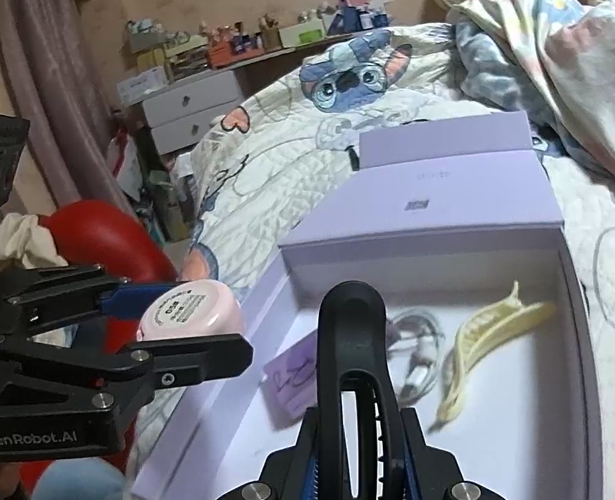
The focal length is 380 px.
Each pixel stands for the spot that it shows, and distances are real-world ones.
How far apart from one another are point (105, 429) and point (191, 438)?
13.3cm

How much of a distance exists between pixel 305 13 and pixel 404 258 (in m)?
1.794

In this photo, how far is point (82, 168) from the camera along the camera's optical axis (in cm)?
127.9

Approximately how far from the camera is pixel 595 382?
4.72 inches

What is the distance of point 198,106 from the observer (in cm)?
142.6

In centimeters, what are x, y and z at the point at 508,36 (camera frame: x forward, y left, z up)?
(53.3, -33.0, 40.1)

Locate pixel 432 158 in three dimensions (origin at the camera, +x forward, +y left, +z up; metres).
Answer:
(0.442, -0.149, 0.116)

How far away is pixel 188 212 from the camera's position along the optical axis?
169.1cm

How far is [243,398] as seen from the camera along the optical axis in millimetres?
253

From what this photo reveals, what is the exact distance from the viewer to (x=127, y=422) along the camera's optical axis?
0.101 meters

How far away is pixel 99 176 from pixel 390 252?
1.398 metres

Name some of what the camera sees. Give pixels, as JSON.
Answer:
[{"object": "black hair clip", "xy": [353, 452]}]

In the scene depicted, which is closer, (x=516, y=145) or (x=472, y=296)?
(x=472, y=296)

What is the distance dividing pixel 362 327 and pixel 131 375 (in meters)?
0.079

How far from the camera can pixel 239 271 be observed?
1.288ft

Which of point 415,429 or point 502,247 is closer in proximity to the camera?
point 415,429

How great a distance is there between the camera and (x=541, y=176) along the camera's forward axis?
0.287 m
